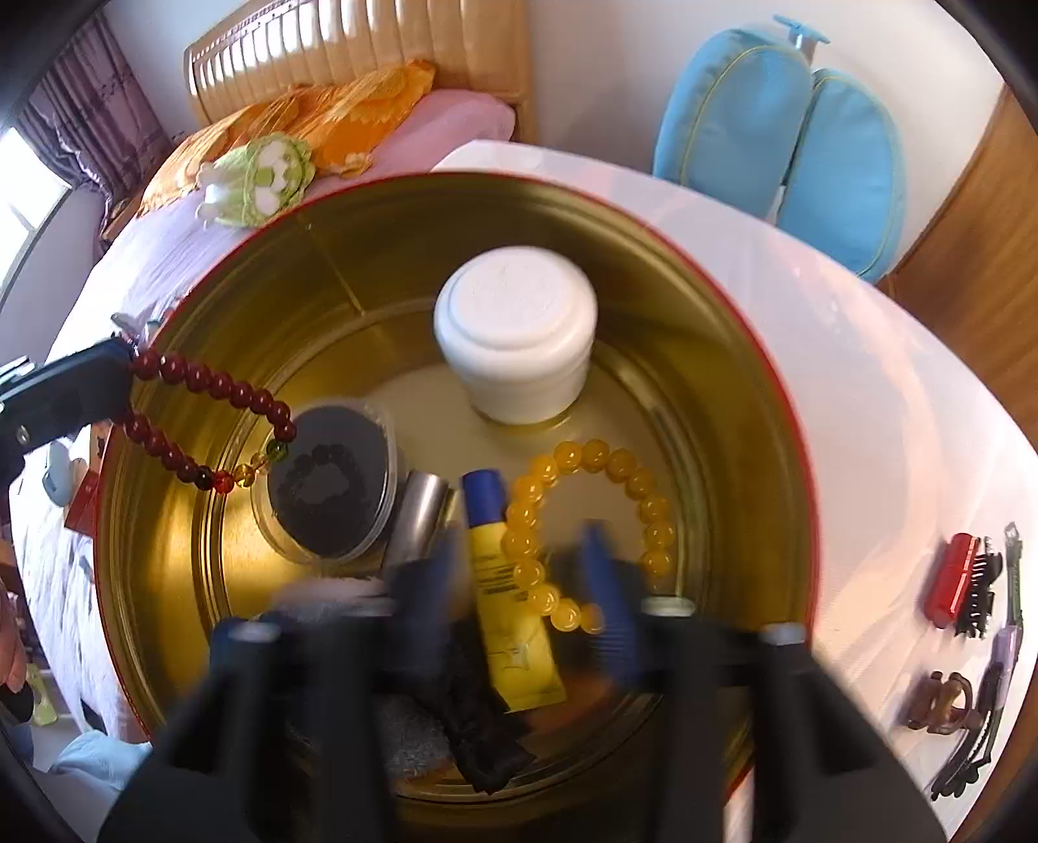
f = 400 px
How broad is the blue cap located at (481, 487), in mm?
Close to 16 mm.
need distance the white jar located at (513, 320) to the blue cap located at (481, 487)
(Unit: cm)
~6.4 cm
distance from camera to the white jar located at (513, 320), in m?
0.128 m, roughly.
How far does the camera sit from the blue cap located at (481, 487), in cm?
Depth: 15.2 cm.
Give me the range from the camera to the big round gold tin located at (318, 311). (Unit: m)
Estimated at 0.190 m.
